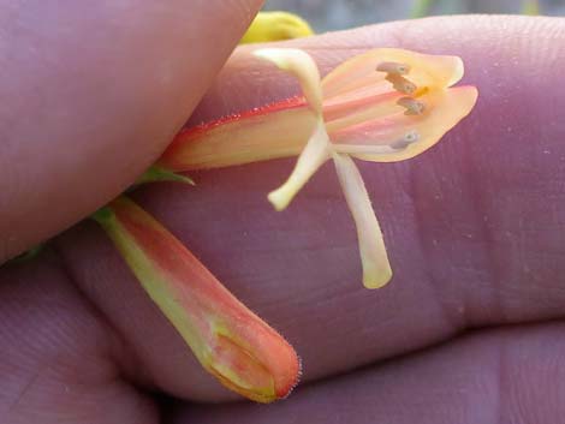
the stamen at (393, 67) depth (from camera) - 0.093 metres
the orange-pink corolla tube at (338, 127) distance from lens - 0.095 metres
